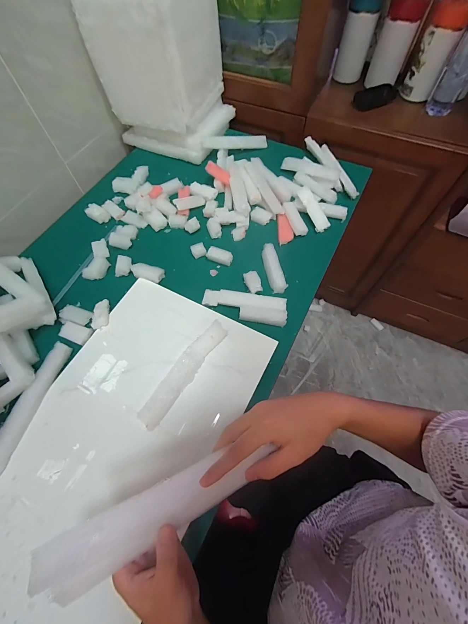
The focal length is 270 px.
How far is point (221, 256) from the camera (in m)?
0.547
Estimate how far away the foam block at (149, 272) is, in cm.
54.4
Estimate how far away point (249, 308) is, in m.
0.500
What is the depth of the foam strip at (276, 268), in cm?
54.0
